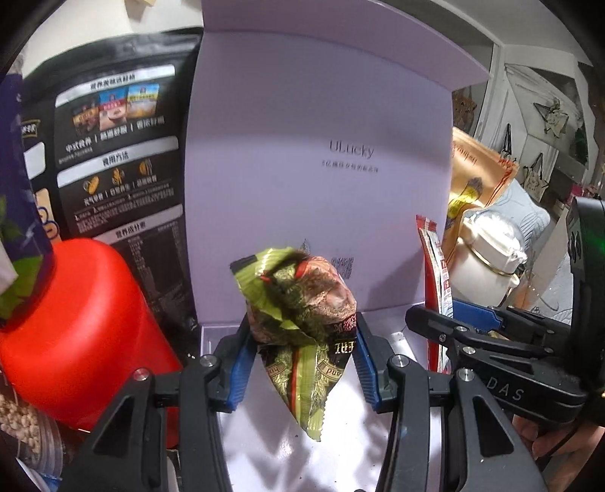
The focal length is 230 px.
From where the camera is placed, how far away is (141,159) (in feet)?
0.360

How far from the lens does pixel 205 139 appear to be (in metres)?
0.123

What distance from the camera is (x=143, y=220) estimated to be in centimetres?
12.7

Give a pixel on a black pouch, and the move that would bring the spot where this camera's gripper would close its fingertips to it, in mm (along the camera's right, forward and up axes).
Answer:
(114,151), offset (-113, -35, 98)

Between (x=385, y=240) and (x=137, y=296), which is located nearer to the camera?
(x=137, y=296)

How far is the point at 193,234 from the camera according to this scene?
14.0cm

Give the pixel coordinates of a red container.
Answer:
(79, 322)

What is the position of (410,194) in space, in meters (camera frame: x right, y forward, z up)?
(0.090, 0.172, 0.051)

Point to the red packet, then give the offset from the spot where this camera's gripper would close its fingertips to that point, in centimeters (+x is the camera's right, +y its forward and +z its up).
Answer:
(435, 273), offset (8.8, 0.4, 2.4)

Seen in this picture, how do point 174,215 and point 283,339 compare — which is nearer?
point 283,339

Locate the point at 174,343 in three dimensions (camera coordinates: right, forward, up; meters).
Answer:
(-0.123, 0.190, -0.085)

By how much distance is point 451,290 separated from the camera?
22.4 centimetres

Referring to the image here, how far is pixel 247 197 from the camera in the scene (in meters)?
0.143

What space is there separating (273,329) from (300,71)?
0.156m

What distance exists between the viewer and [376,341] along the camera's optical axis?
8.9 centimetres

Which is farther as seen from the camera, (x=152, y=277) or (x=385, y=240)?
(x=385, y=240)

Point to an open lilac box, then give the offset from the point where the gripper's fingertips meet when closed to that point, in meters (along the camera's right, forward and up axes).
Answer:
[318, 170], offset (0.011, 0.017, 0.092)

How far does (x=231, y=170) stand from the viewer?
13.4 centimetres

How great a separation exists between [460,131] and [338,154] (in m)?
0.167

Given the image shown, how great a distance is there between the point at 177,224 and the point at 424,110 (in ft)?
0.720
